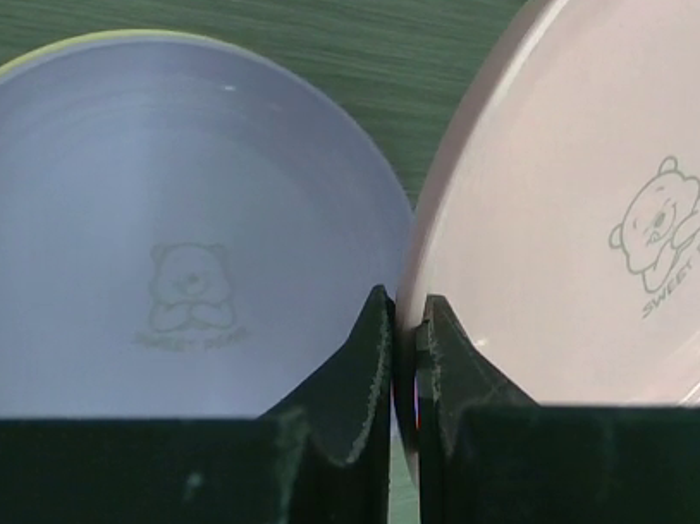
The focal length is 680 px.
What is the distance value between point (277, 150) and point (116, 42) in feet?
0.26

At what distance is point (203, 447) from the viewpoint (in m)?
0.04

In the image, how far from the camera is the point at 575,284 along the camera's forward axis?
175 mm

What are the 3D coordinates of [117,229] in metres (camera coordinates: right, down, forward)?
(-0.087, -0.013, 0.267)

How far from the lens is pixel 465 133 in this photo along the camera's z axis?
112 millimetres

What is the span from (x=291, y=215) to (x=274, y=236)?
0.042 feet

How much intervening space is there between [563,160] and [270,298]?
16.6 centimetres

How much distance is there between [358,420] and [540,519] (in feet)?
0.17

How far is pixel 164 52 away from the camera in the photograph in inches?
10.76

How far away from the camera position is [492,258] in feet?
0.51

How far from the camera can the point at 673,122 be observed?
0.17 meters

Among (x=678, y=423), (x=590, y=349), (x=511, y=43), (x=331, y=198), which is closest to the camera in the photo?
(x=678, y=423)

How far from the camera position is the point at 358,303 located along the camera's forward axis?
309 mm

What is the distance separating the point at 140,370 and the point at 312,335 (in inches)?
2.80

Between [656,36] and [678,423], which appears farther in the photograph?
[656,36]

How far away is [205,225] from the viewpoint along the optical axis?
0.28 meters

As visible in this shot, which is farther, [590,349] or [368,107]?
[368,107]

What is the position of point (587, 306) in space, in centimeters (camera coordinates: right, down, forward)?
(6.5, 1.2, 18.1)

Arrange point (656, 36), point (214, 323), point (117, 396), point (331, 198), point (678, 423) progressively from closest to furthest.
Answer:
1. point (678, 423)
2. point (656, 36)
3. point (117, 396)
4. point (214, 323)
5. point (331, 198)

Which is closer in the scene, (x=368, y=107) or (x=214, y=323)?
(x=214, y=323)

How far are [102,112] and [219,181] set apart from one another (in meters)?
0.05

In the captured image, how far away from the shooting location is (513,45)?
0.11 metres

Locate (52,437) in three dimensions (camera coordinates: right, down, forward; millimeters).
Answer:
(-15, 9, 36)
